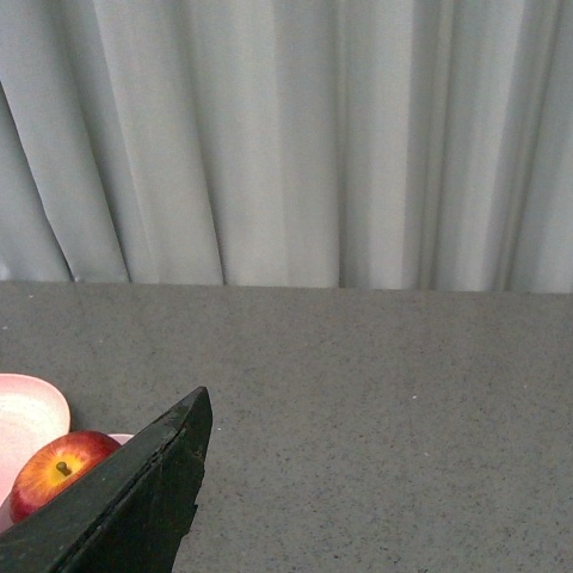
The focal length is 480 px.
Straight-line range from the fingertips to the apple: twelve inches.
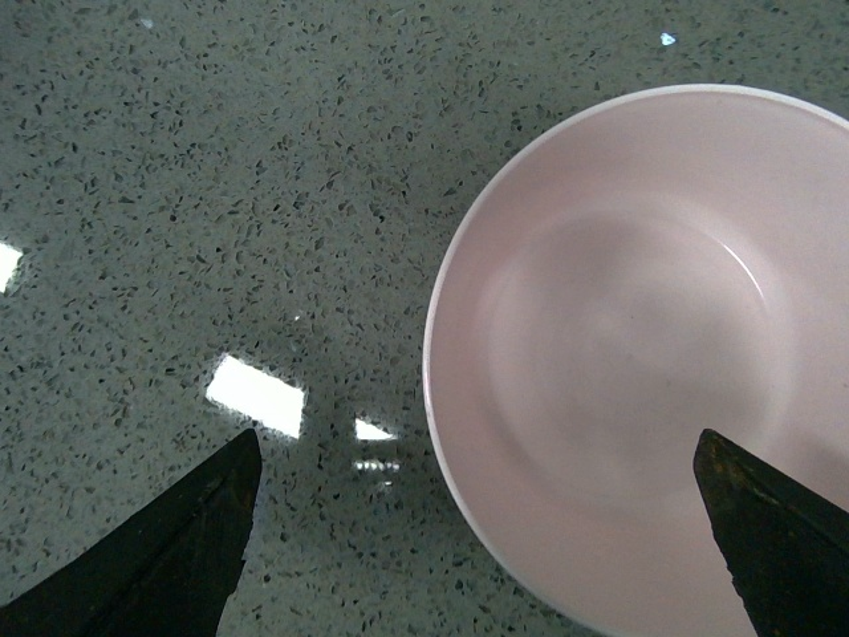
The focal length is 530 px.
Straight-line range from the fingertips to the plate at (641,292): three inches.
